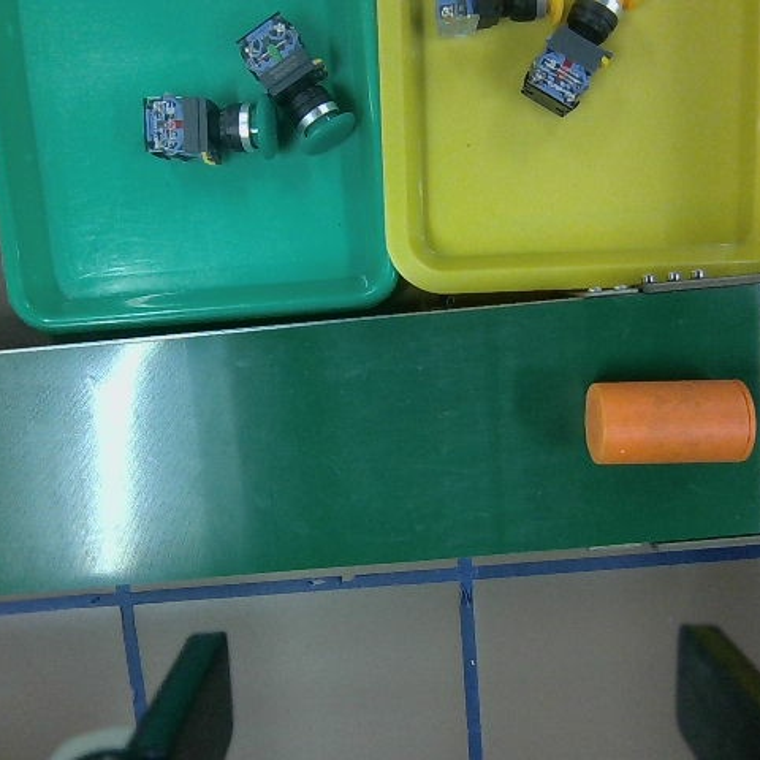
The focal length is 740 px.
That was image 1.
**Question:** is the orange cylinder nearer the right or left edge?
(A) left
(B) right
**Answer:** B

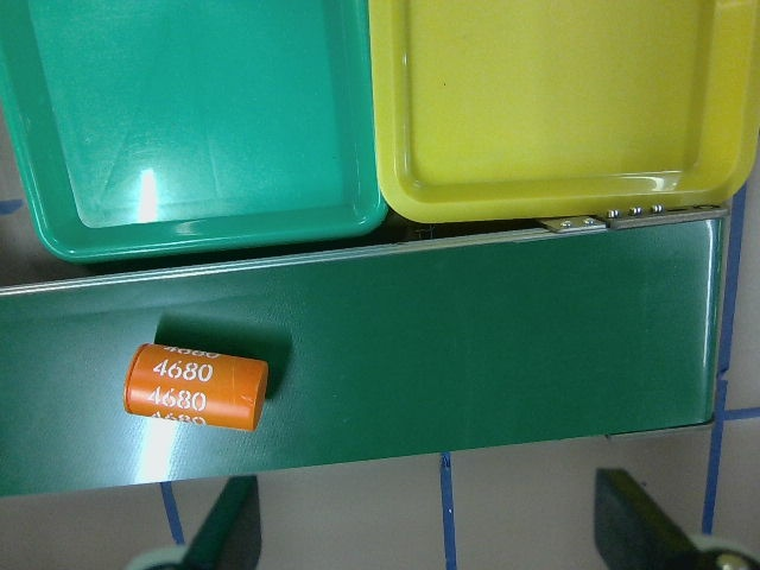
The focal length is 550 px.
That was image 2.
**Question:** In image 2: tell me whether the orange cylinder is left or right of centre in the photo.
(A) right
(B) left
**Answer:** B

